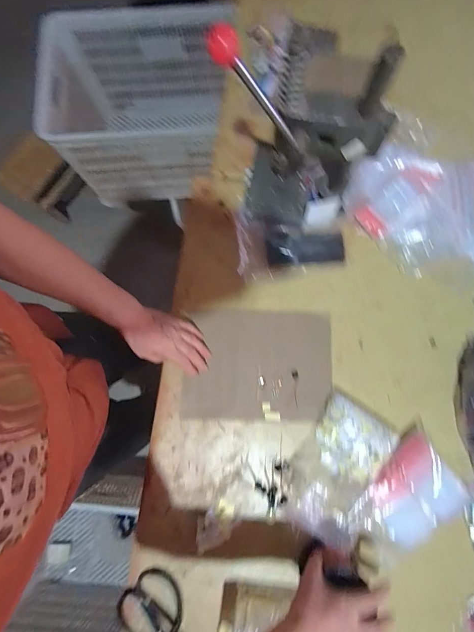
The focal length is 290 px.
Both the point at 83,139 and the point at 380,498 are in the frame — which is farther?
the point at 83,139

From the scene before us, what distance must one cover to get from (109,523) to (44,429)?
3.699 ft

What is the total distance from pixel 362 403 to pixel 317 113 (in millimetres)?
485

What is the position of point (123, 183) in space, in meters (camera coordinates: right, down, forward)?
(-0.372, -0.444, 1.015)

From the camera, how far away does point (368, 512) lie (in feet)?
1.56

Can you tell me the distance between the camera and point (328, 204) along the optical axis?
0.53 metres

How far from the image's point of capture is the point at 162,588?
49.8 cm

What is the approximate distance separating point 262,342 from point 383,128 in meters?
0.41

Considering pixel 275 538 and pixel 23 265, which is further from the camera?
pixel 275 538

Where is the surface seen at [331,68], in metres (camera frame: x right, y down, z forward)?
(0.181, -0.464, 0.537)

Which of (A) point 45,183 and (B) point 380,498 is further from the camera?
(A) point 45,183

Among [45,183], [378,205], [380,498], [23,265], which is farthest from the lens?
[45,183]

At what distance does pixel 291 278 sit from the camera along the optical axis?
59.3 centimetres

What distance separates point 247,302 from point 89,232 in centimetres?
123.5

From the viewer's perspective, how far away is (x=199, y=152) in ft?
2.91

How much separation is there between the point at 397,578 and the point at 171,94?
159.1 cm

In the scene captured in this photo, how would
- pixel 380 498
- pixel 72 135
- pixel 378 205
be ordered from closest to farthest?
1. pixel 380 498
2. pixel 378 205
3. pixel 72 135

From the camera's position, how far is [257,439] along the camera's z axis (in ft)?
1.80

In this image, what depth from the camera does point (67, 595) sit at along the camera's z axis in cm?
108.0

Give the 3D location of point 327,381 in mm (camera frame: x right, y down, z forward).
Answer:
(179, 125, 557)

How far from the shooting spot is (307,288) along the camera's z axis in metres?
0.58

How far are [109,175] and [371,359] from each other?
3.100 ft

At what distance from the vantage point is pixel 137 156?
90.3 centimetres
